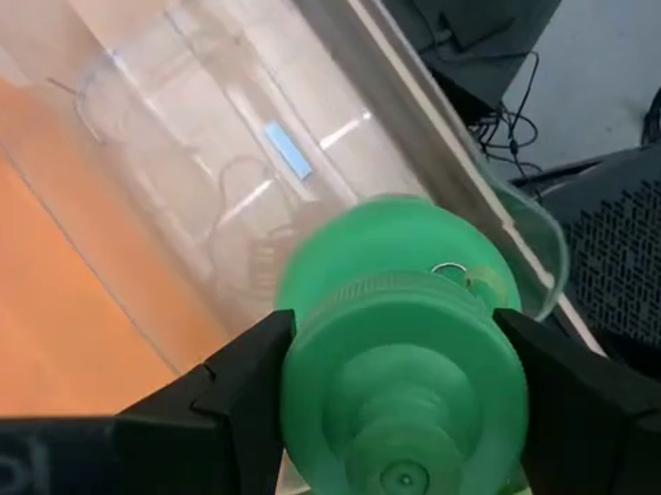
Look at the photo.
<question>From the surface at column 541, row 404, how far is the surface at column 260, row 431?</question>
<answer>5.0 centimeters</answer>
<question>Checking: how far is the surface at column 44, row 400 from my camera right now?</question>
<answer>26.6 centimeters</answer>
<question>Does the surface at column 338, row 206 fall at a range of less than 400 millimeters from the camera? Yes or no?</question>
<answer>Yes</answer>
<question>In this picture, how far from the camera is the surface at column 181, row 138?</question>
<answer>25.7 centimeters</answer>
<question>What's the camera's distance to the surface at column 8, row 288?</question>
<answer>26.2 centimeters</answer>
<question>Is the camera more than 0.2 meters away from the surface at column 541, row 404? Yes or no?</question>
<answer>No</answer>
